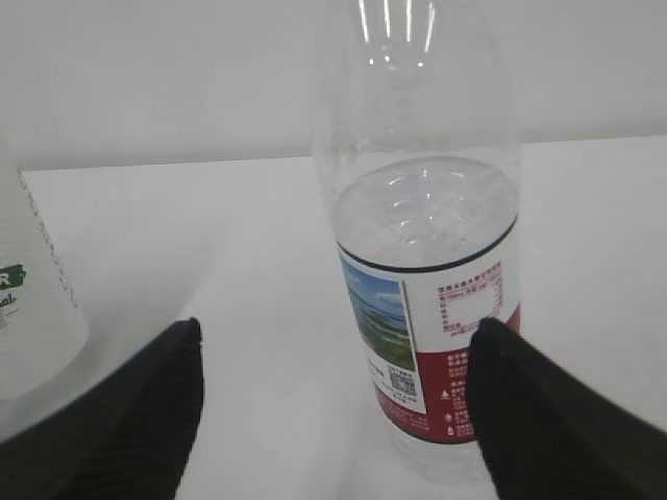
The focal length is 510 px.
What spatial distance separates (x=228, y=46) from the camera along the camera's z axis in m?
0.443

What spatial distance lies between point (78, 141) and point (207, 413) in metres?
0.396

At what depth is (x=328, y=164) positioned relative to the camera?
46.4 centimetres

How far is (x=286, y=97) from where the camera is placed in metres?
0.461

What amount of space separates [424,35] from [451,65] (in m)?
0.031

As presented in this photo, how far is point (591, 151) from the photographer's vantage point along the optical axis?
0.391 meters

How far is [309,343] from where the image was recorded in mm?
297

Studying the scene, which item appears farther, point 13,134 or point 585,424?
point 13,134

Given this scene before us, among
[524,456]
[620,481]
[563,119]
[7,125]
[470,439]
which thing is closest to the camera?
[620,481]

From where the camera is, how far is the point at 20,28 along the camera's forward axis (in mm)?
477

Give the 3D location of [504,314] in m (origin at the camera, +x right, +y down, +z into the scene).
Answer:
(0.054, 0.027, 0.165)

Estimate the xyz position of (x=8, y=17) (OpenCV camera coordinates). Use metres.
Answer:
(-0.300, -0.196, 0.471)

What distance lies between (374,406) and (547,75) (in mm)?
288

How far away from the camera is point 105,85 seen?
1.633 feet

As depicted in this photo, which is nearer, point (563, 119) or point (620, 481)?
point (620, 481)

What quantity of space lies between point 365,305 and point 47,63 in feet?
1.551

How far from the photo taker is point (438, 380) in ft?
0.561

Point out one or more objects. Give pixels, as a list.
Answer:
- Nongfu Spring water bottle (422,271)
